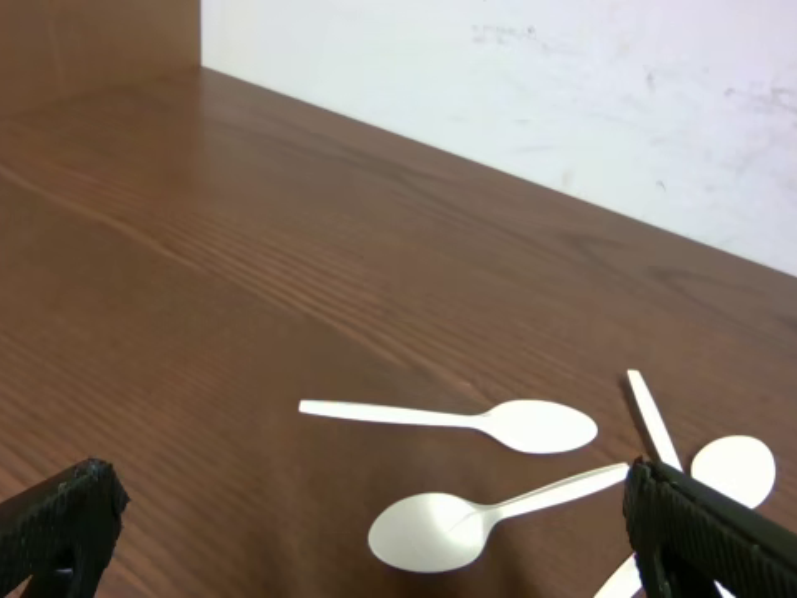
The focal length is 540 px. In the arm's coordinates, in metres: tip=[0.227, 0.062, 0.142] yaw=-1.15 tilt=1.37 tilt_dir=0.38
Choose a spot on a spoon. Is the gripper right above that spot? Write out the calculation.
Spoon: at (538, 426)
Going straight down, the gripper lands: below the picture
Error right in the picture ≈ 0.128 m
Error up in the picture ≈ 0.146 m
Picture right, in the arm's axes = (cos(yaw), sin(yaw)) = (cos(-1.15), sin(-1.15)) = (0.408, -0.913)
Picture up, in the arm's axes = (-sin(yaw), cos(yaw)) = (0.913, 0.408)
Move = error right × picture right + error up × picture up = 0.128 × (0.408, -0.913) + 0.146 × (0.913, 0.408) = (0.186, -0.057) m
New position = tip + move = (0.227, 0.062) + (0.186, -0.057) = (0.413, 0.005) m
Length of the move = √(0.186² + (-0.057)²) = 0.195 m
Lined up (within 0.02 m)? 0.195 ≥ 0.02, so no
